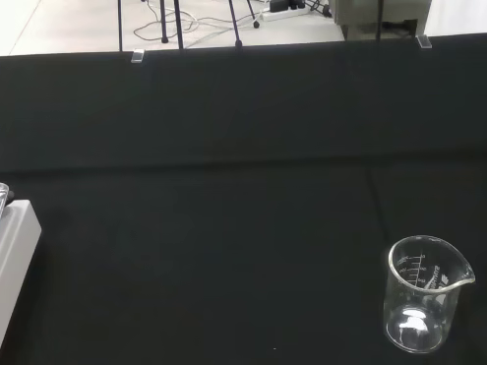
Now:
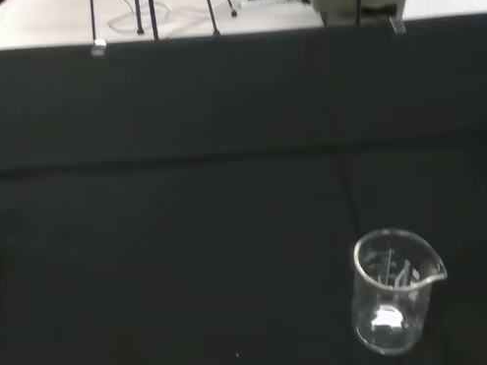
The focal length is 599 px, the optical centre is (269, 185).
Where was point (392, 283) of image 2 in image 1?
[422, 286]
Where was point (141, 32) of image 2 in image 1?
[165, 41]
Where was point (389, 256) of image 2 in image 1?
[419, 261]
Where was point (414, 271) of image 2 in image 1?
[443, 275]
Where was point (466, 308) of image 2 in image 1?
out of view
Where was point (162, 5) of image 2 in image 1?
[187, 15]
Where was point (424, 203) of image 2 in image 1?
[450, 213]
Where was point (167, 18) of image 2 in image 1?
[192, 28]
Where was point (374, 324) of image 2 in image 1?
[401, 326]
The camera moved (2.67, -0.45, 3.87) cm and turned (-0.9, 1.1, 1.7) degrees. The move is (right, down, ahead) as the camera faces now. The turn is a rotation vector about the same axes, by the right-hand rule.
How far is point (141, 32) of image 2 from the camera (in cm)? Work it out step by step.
Same point in image 1: (165, 41)
Lens distortion: small
Without the rotation = (165, 41) rotated by (0.9, -1.1, -1.7) degrees = (148, 34)
Parallax in x = 148 - 141 = 7 px, too small to triangulate
Estimated depth ≈ 282.8 cm
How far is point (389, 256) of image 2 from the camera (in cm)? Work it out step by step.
Same point in image 1: (419, 261)
Lens distortion: small
Without the rotation = (419, 261) rotated by (0.9, -1.1, -1.7) degrees = (409, 247)
Parallax in x = 409 - 389 = 20 px
Pixels from centre = 409 - 269 = 140 px
Depth = (focal length · move right - pixels from centre · move ahead) / parallax = (599 · 2.67 - 140 · 3.87) / 20 = (1599.33 - 541.8) / 20 = 1057.53 / 20 = 52.9 cm
